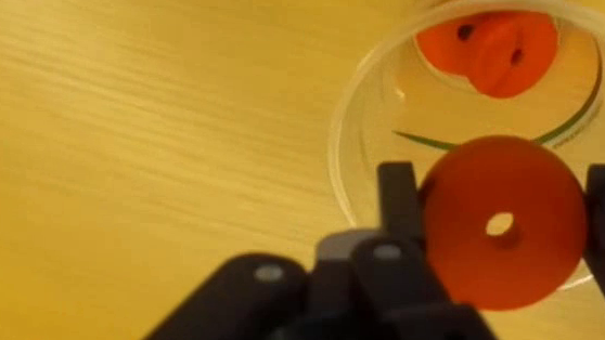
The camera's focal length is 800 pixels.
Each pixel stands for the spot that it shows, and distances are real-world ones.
Measured point to point, pixel 30,284 and pixel 94,289 are 0.033 meters apart.
Between pixel 30,284 and pixel 447,205, the more distant from the lens is pixel 30,284.
Relative to the camera, pixel 105,44 sits at a depth of 0.334 meters.
Ranking pixel 325,75 and pixel 94,289 by depth, the farther comes out as pixel 94,289.
From where the picture was taken, pixel 55,256 is about 0.400 meters away.
